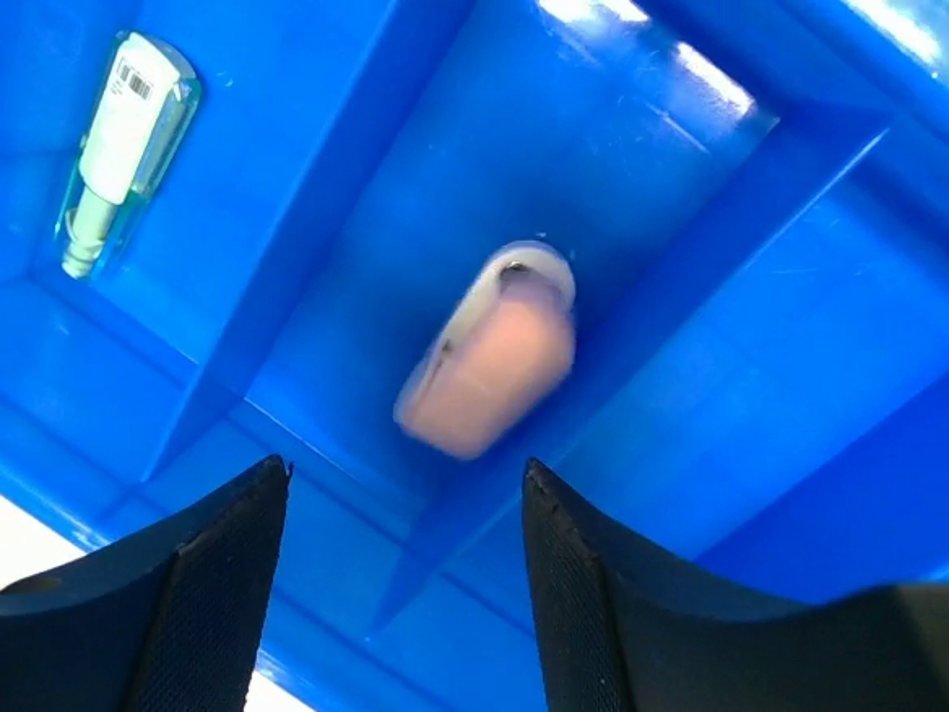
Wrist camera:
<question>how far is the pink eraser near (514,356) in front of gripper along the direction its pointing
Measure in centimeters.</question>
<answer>1.9cm or so.</answer>
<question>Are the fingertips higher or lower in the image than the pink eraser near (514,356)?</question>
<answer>In the image, the fingertips appear lower than the pink eraser near (514,356).</answer>
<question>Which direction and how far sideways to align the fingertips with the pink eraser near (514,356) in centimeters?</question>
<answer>That's 2.6cm to the right.</answer>
